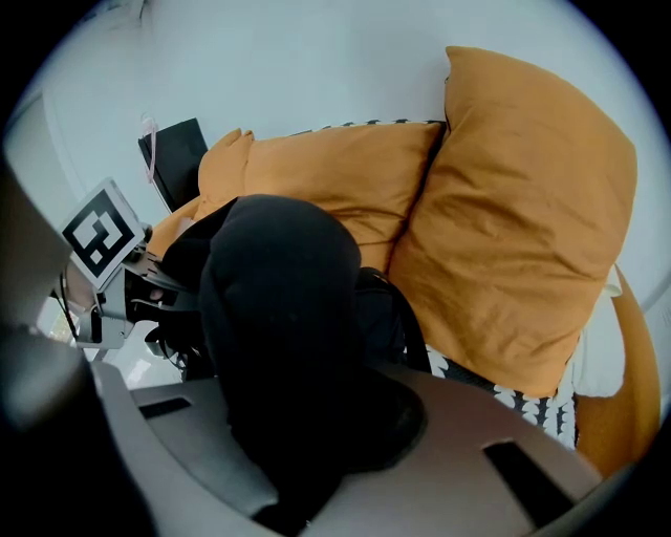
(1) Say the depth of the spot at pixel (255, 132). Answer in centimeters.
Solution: 44.8 centimeters
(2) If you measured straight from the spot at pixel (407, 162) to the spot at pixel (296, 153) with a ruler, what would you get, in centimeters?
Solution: 21.0 centimeters
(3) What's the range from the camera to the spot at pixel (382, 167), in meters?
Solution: 0.209 meters
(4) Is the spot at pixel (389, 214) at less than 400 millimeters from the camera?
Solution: Yes
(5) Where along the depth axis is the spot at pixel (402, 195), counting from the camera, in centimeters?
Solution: 22.3 centimeters
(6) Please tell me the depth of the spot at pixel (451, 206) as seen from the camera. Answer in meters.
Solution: 0.163 meters
